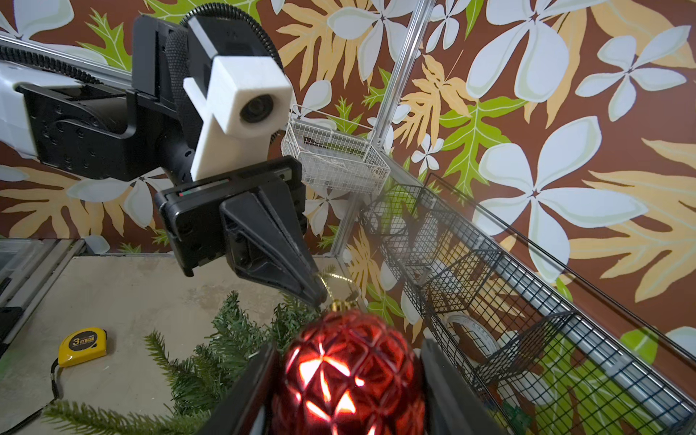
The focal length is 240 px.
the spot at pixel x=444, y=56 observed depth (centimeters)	57
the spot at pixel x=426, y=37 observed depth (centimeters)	63
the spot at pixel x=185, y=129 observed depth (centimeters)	20
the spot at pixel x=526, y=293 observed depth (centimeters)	36
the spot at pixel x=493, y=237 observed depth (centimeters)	44
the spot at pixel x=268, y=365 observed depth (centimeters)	8
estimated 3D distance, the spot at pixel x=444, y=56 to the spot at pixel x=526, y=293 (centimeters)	51
